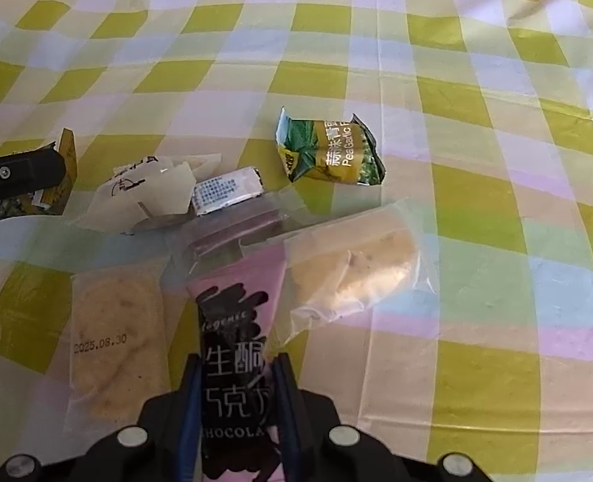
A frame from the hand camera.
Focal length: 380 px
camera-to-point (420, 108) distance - 10.0in
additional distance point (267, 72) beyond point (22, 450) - 6.5in
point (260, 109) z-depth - 9.8in
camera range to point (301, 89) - 10.5in
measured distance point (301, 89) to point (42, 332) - 9.3in
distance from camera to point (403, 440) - 5.0in
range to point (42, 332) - 5.9in
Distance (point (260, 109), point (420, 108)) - 4.6in
